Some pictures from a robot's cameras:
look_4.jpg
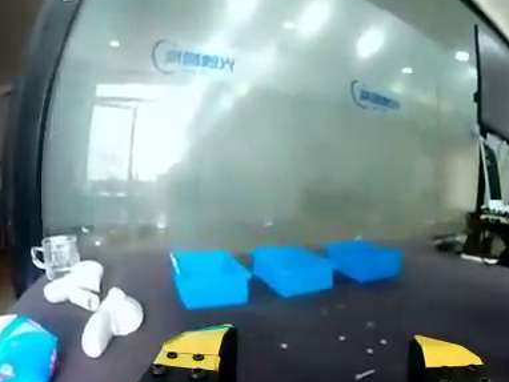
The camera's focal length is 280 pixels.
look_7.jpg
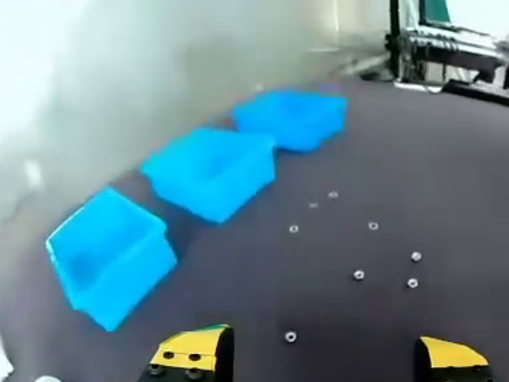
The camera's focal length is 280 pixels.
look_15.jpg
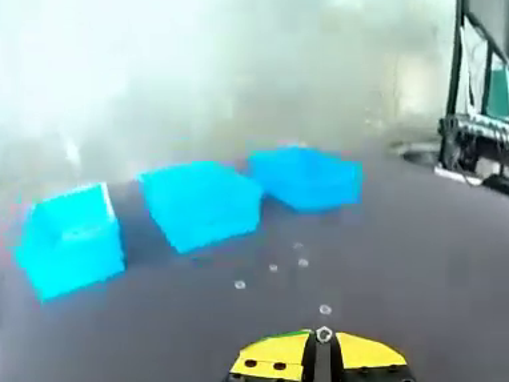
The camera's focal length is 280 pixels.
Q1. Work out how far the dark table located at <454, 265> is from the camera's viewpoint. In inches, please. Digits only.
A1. 9.4

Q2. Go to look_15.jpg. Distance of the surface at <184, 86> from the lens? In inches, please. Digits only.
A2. 22.2

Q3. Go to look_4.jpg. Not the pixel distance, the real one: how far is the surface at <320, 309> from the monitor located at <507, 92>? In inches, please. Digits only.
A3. 39.9

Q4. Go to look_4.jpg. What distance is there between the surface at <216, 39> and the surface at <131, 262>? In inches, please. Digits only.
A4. 24.6

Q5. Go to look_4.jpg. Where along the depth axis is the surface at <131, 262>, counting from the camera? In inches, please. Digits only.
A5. 24.7

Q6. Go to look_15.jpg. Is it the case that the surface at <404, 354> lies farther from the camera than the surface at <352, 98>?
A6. No

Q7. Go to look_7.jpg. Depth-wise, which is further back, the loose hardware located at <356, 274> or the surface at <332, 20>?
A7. surface at <332, 20>

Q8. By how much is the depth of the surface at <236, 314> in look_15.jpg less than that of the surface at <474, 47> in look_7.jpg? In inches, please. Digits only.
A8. 12.2

